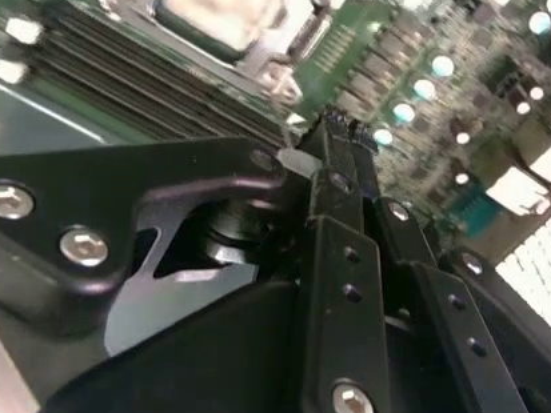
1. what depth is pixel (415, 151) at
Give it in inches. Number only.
9.7
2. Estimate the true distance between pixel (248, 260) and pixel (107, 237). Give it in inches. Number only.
1.6
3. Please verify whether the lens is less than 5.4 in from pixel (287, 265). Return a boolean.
true
